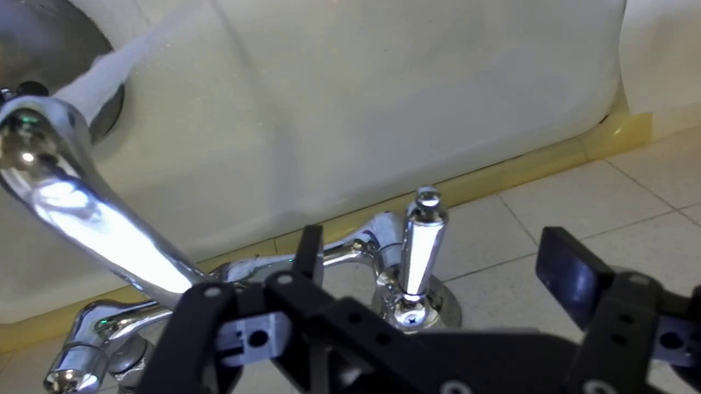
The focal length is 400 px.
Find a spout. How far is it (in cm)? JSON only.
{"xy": [52, 179], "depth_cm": 13.8}
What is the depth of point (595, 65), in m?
0.388
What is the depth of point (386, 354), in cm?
7.9
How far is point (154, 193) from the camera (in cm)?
53.0
